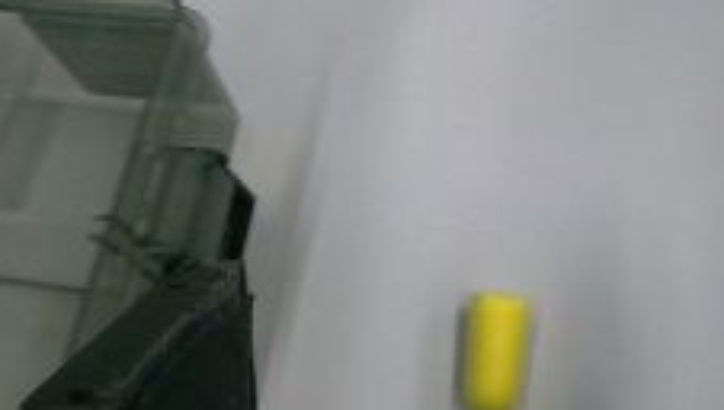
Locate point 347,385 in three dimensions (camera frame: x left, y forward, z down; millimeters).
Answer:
(3, 146, 38)

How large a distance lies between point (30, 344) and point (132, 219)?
0.178 feet

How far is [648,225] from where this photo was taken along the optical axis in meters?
0.151

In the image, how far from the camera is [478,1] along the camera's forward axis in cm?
18.3

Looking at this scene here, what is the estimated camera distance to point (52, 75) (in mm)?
175

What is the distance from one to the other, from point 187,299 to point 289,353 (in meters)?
0.070

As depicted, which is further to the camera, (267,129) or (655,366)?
(267,129)

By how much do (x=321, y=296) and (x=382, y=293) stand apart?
0.044 ft

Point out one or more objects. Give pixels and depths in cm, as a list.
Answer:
- small yellow foam earplug (491,353): 13.3 cm

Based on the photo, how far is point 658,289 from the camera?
0.145 metres

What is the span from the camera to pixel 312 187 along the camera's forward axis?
0.167 m

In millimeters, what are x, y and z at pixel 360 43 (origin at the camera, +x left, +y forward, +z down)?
(0, 182, -41)

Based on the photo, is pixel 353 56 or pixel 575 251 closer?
pixel 575 251

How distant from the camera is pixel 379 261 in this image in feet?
0.514

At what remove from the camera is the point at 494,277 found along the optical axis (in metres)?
0.151

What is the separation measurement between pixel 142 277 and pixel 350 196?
5.4 cm

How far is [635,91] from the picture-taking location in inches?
6.53
